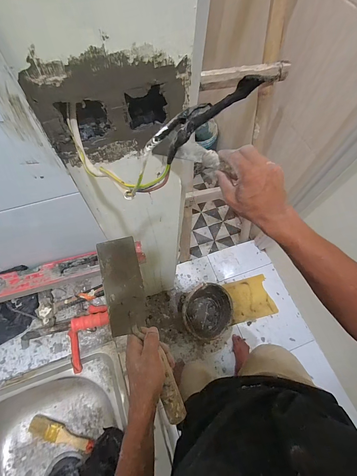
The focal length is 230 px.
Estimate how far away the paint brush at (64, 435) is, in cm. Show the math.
Opposite edges: (30, 422), (92, 448)
Real span across the line of sight ≈ 16.7 cm
Span in the image = √((92 - 30)² + (448 - 422)²) = 67 px
Depth = focal length · real span / span in the image = 230 · 16.7 / 67 = 57.3 cm
